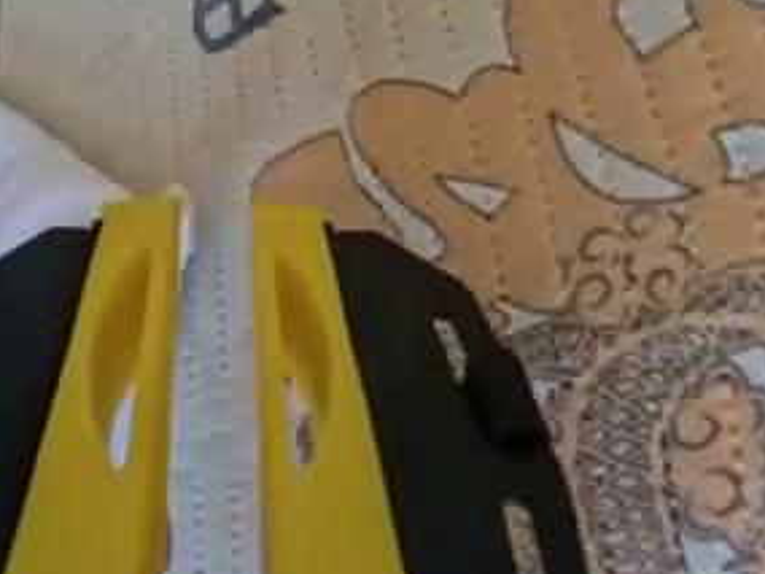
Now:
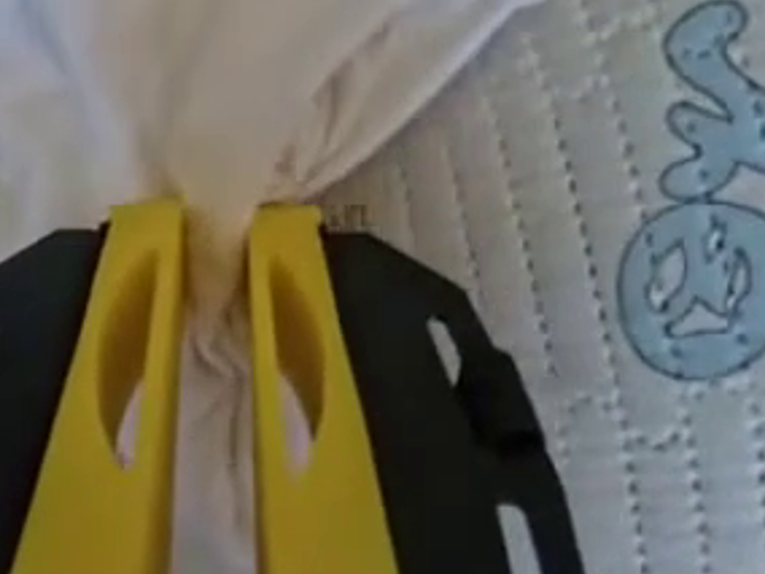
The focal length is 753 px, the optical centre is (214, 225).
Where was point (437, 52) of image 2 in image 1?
out of view
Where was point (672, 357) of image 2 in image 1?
out of view
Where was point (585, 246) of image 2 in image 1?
out of view
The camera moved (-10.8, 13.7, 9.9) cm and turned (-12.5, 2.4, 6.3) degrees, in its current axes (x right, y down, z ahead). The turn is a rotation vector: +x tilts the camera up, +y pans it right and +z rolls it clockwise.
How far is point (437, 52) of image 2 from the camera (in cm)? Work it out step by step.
Same point in image 1: out of view, so can't triangulate
Depth: about 15.0 cm
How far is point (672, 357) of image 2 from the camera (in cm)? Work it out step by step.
Same point in image 1: out of view, so can't triangulate
Depth: about 13.1 cm
